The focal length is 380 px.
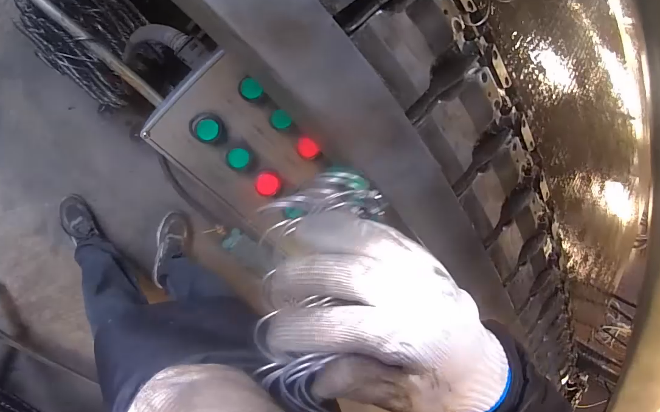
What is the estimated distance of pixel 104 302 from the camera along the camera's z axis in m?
0.66

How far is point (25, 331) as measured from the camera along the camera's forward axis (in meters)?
0.88

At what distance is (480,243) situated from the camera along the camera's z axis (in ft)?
1.11

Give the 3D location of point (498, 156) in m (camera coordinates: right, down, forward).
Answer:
(0.154, -0.050, 0.318)

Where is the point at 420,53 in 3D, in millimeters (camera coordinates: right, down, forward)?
(64, -111, 246)

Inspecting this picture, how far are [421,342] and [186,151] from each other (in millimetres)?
300

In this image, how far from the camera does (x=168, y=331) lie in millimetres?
573

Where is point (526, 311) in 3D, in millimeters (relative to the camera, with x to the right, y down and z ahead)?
(275, 137, 451)

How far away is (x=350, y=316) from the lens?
17.6 cm

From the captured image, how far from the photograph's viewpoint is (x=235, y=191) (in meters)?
0.40

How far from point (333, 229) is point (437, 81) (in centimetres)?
14.3

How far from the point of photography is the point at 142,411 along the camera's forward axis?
0.15 meters

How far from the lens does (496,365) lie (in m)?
0.21

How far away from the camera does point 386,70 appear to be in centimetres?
23.5
